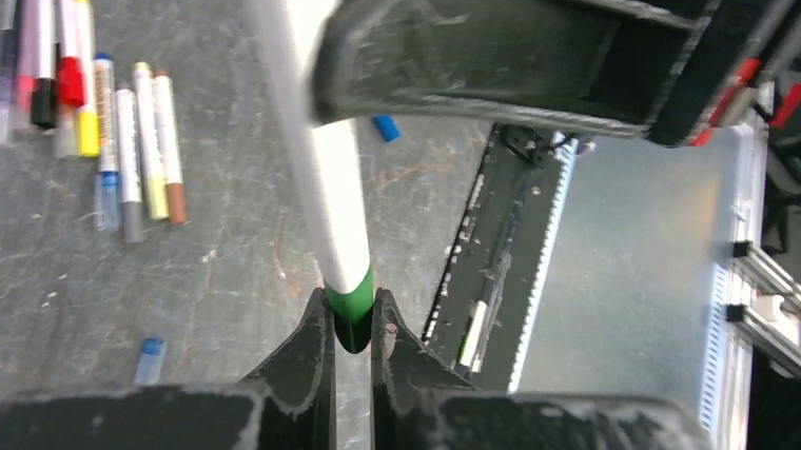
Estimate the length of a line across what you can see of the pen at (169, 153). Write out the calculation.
Real size: about 12.6 cm
Edge pixels: (160, 70), (177, 224)
Apparent size = sqrt((177 - 160)^2 + (224 - 70)^2) = 155 px
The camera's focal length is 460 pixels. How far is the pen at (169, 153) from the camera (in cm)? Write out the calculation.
Distance = focal length * real size / apparent size = 460 * 12.6 / 155 = 37.4 cm
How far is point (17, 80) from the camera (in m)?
0.31
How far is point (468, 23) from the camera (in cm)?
7.9
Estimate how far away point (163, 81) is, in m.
0.36
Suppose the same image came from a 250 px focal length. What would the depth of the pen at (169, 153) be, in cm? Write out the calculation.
Distance = focal length * real size / apparent size = 250 * 12.6 / 155 = 20.3 cm
